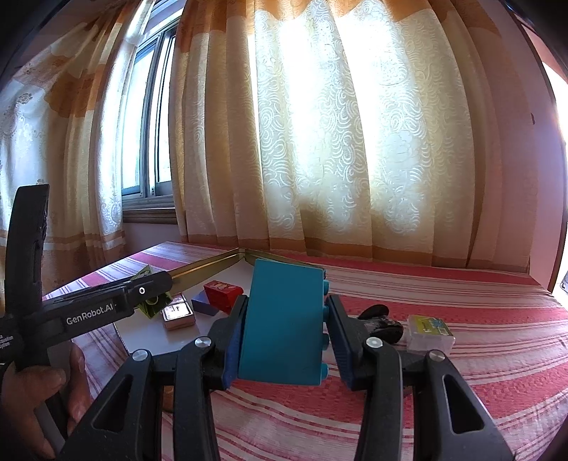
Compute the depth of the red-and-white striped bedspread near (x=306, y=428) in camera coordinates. 13.2 cm
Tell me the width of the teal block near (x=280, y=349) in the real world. 3.7 cm
